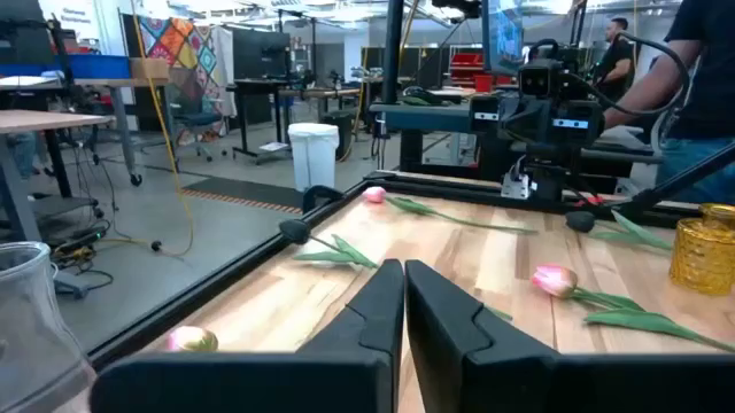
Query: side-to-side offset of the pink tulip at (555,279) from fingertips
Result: Right: 20.0 cm.
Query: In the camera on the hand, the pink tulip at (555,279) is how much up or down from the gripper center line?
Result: Down: 16.4 cm.
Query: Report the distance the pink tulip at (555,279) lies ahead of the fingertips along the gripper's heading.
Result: Roughly 27.5 cm.
